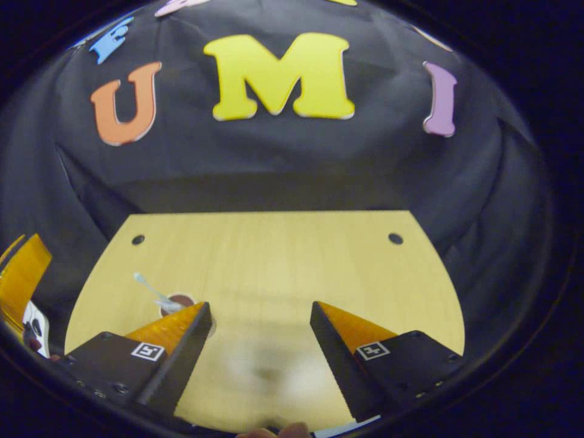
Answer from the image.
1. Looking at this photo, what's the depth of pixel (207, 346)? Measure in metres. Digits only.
0.288
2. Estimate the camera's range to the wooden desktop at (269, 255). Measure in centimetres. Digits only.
50.3
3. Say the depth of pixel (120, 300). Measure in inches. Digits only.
12.3
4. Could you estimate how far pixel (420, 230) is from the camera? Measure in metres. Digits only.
0.604
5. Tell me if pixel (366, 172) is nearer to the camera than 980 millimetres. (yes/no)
Yes
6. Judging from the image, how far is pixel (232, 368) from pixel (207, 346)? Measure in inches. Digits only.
3.0
